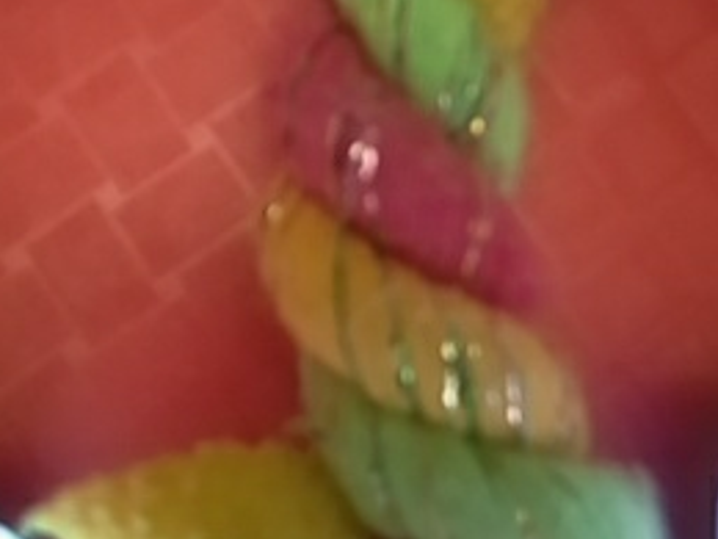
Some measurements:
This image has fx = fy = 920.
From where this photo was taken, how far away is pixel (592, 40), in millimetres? Around 80 millimetres
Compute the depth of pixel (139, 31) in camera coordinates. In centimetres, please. Around 8.2 centimetres
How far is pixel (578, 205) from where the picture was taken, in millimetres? Around 79 millimetres
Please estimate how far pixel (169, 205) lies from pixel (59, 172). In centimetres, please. Around 1.0 centimetres
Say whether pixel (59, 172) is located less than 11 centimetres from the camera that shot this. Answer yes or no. Yes
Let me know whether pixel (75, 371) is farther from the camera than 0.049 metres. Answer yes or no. Yes
